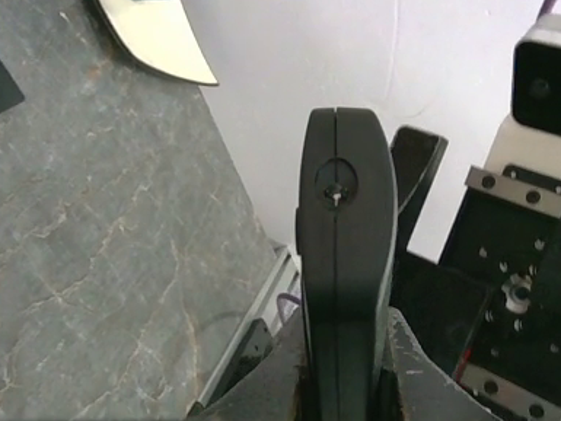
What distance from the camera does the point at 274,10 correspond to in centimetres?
74.3

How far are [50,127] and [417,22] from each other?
469mm

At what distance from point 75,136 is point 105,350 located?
0.17 m

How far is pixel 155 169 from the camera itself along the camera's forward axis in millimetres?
560

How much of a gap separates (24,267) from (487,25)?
59.1cm

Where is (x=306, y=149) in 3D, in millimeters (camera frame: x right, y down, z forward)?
(4, -9, 84)

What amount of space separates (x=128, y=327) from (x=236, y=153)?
0.40 metres

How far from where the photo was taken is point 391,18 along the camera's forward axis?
71.9 centimetres

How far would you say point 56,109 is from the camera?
454 millimetres

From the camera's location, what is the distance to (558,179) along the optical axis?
0.741 feet

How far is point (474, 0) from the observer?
2.274 feet

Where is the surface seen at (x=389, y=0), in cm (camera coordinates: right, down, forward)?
(13.7, -26.1, 71.4)

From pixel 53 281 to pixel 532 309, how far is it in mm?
294

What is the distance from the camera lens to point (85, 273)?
0.41m

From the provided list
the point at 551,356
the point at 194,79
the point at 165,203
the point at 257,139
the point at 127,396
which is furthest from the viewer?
the point at 257,139

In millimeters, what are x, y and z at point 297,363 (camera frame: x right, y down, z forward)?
(3, 28, 102)

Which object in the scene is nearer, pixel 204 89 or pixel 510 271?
pixel 510 271

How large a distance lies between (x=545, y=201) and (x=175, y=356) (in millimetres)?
342

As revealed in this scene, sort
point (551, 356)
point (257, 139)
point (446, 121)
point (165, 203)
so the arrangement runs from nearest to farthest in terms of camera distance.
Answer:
1. point (551, 356)
2. point (165, 203)
3. point (446, 121)
4. point (257, 139)

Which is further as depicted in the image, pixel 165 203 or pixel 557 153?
pixel 165 203

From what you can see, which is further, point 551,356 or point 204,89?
point 204,89

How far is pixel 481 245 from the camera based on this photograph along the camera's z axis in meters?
0.24

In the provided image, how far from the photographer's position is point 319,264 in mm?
78
